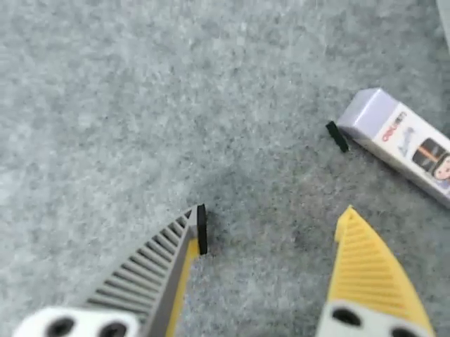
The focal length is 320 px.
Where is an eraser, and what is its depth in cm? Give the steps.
Position in the image: (401, 150)
Edges: (391, 166), (424, 120)
Size in the image = √((424 − 391)² + (166 − 120)²) = 57 px
Actual size ≈ 1.8 cm
Depth = focal length × actual size / size in the image = 320 × 1.8 / 57 = 10.1 cm
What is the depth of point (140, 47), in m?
0.113
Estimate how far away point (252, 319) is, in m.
0.132
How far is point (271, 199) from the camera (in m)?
0.124
